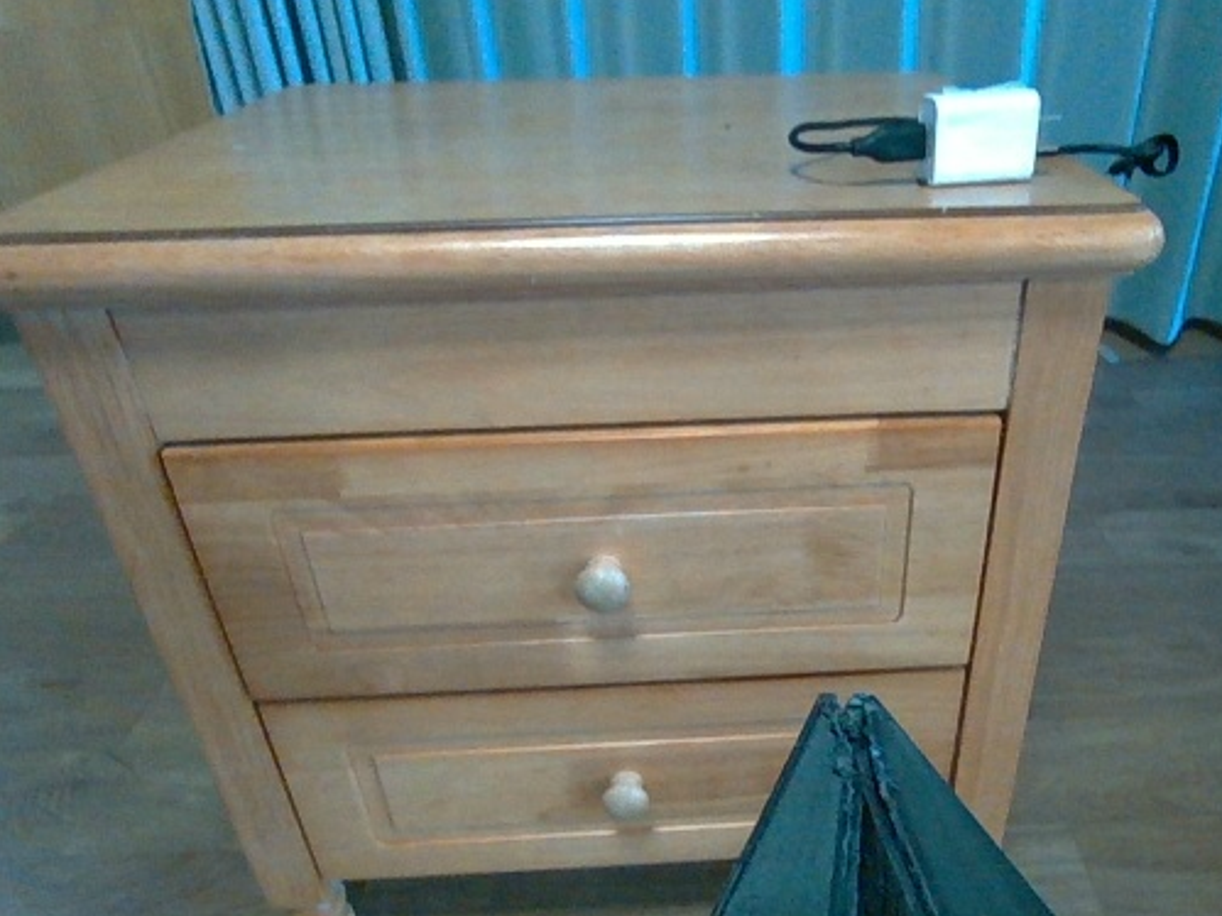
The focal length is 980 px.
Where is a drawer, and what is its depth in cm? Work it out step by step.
Position in the image: (564, 559)
Endpoints: (204, 574), (982, 543)
Span in the image = √((982 − 204)² + (574 − 543)²) = 779 px
True span ≈ 36.9 cm
Depth = focal length × true span ÷ span in the image = 980 × 36.9 ÷ 779 = 46.4 cm
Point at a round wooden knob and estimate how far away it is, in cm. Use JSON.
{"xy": [603, 586], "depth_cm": 45.1}
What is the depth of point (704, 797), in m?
0.563
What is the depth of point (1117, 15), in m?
1.385
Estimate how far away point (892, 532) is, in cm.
46.5
